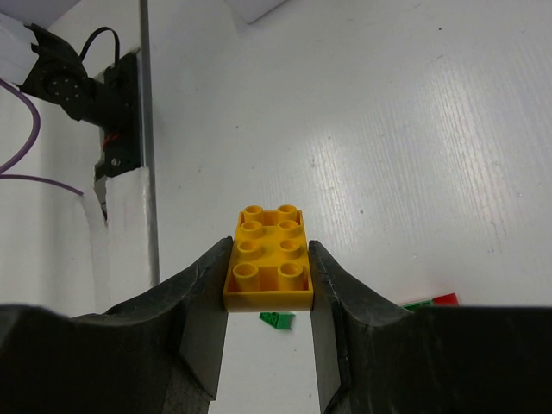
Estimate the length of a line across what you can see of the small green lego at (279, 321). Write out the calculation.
Physical size ≈ 2.9 cm
Edge pixels: (264, 321), (291, 321)
Size in the image = 291 − 264 = 27 px
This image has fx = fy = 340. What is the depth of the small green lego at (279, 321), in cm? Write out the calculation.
Depth = focal length × physical size ÷ size in the image = 340 × 2.9 ÷ 27 = 36.5 cm
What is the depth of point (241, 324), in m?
0.375
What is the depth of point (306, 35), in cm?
39.5
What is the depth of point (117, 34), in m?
0.577
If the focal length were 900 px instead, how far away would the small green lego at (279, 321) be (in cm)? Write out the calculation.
Depth = focal length × physical size ÷ size in the image = 900 × 2.9 ÷ 27 = 96.7 cm
